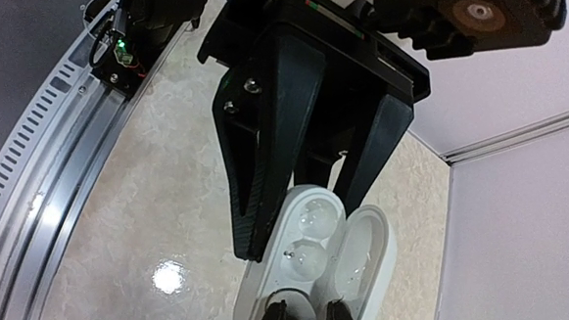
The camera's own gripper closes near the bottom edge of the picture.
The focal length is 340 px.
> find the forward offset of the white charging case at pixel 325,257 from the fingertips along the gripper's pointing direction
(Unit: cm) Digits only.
1.9
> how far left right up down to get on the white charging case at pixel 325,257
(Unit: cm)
right by 0.7 and up by 0.7
